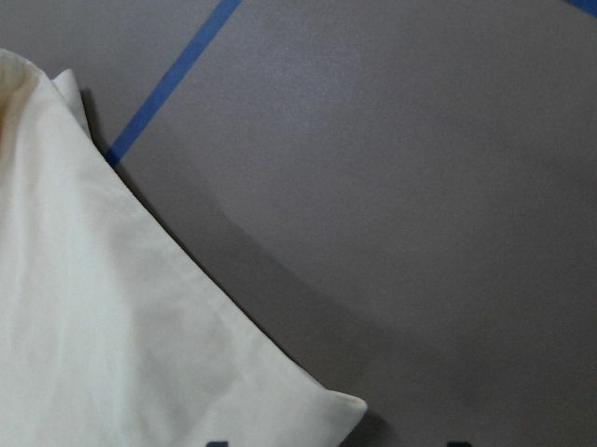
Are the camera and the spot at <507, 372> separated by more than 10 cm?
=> Yes
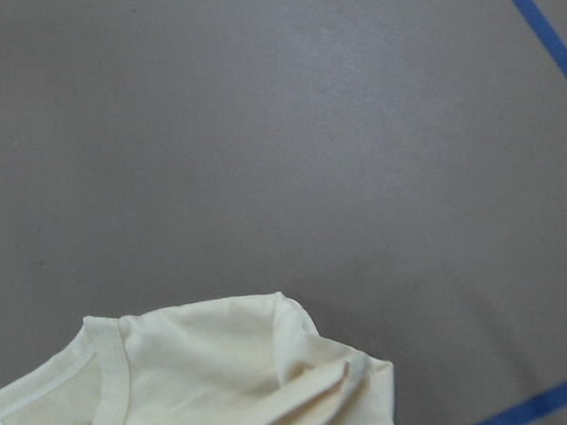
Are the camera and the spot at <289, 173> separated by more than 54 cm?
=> No
